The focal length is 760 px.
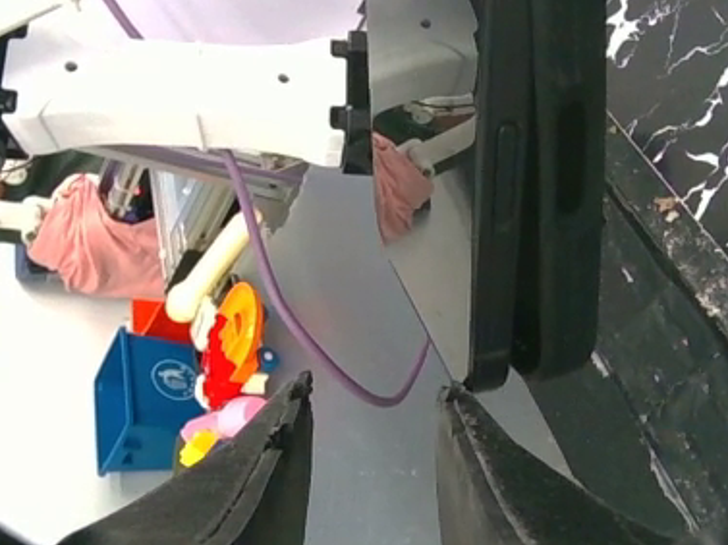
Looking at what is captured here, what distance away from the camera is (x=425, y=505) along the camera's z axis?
21.91 inches

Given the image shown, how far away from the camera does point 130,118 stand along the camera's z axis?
438 millimetres

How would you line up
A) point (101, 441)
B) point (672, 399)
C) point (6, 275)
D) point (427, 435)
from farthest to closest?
point (6, 275) → point (101, 441) → point (427, 435) → point (672, 399)

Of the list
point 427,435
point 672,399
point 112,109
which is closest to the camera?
point 672,399

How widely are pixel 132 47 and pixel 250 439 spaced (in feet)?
1.25

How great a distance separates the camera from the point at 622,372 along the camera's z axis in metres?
0.43

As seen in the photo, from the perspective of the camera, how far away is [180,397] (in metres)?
2.36

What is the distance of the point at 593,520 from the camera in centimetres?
7.9

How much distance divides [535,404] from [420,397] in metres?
0.12

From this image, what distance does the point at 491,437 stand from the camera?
0.11m

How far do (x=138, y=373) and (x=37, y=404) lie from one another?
0.39m

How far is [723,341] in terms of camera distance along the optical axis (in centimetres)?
38.3

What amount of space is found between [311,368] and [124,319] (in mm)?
2293

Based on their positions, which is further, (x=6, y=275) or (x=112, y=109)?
(x=6, y=275)

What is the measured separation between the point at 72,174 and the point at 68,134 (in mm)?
1049

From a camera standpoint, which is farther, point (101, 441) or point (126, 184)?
point (101, 441)

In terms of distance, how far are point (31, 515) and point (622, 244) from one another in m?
2.21

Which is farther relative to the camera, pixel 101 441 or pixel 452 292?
pixel 101 441

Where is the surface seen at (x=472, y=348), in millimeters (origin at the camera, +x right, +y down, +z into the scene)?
(19, 13, 131)

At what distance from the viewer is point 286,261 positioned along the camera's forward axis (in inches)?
32.77

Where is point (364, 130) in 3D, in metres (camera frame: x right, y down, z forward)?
(0.000, -0.081, 0.439)

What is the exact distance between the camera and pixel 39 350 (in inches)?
102.35

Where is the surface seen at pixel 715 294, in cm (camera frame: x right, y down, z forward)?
(18.4, 1.2, 39.1)
